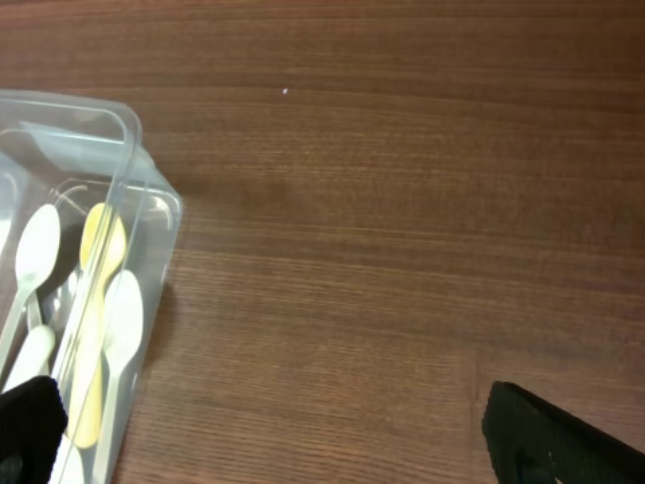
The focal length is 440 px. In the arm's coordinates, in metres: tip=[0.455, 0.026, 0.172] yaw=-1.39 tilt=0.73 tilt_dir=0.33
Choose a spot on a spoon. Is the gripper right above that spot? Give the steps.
Spoon: pixel (42, 233)
Going straight down, the gripper lands at: (313, 383)
Error right in the picture ≈ -0.185 m
Error up in the picture ≈ 0.098 m
Picture right, in the arm's axes = (cos(yaw), sin(yaw)) = (cos(-1.39), sin(-1.39)) = (0.180, -0.984)
Picture up, in the arm's axes = (-sin(yaw), cos(yaw)) = (0.984, 0.180)
Move = error right × picture right + error up × picture up = -0.185 × (0.180, -0.984) + 0.098 × (0.984, 0.180) = (0.063, 0.200) m
Target = tip + move = (0.455, 0.026) + (0.063, 0.200) = (0.518, 0.226) m
Distance to move = √(0.063² + 0.200²) = 0.210 m
Lined up (within 0.02 m)? 0.210 ≥ 0.02, so no
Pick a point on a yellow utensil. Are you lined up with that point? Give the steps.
Yellow utensil: pixel (83, 416)
Going straight down, the gripper lands at: (313, 383)
Error right in the picture ≈ -0.144 m
Error up in the picture ≈ -0.021 m
Picture right, in the arm's axes = (cos(yaw), sin(yaw)) = (cos(-1.39), sin(-1.39)) = (0.180, -0.984)
Picture up, in the arm's axes = (-sin(yaw), cos(yaw)) = (0.984, 0.180)
Move = error right × picture right + error up × picture up = -0.144 × (0.180, -0.984) + (-0.021) × (0.984, 0.180) = (-0.047, 0.138) m
Target = tip + move = (0.455, 0.026) + (-0.047, 0.138) = (0.408, 0.164) m
Distance to move = √((-0.047)² + 0.138²) = 0.146 m
Lined up (within 0.02 m)? 0.146 ≥ 0.02, so no
